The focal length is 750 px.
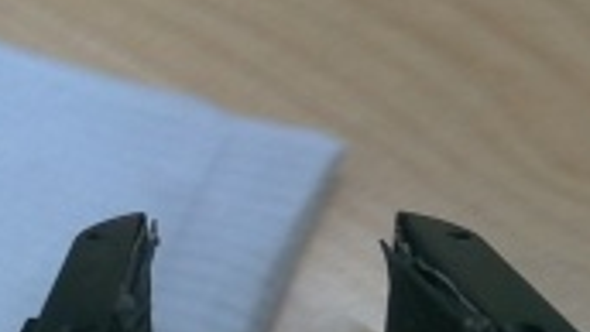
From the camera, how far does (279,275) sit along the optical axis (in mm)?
135

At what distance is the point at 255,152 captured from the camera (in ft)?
0.481

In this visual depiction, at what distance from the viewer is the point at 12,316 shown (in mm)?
130

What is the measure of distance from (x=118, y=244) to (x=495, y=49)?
0.097 metres

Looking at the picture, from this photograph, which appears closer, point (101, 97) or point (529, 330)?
point (529, 330)

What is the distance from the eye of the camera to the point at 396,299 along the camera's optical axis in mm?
95

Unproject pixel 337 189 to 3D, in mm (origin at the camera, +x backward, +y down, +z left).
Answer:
(-143, 5, -8)

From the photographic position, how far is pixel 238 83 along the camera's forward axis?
15.4cm

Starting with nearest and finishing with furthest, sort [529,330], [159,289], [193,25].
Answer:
[529,330]
[159,289]
[193,25]

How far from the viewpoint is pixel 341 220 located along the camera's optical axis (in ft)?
0.460

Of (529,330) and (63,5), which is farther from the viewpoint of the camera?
(63,5)

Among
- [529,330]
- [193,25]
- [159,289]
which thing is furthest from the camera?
[193,25]

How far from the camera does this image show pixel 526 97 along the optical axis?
0.152 m

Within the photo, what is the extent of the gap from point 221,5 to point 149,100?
28 millimetres

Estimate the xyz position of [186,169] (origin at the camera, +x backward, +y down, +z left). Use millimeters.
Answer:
(-145, 1, 21)

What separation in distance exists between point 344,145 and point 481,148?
26 millimetres

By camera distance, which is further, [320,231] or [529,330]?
[320,231]

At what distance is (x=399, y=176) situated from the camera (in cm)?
14.5

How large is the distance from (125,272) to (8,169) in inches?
2.87

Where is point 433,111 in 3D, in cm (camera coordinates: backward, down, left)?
(-15.1, -1.0, -2.6)

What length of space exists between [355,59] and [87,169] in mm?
58

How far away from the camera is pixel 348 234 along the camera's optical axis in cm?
13.9

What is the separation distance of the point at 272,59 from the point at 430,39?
0.106ft
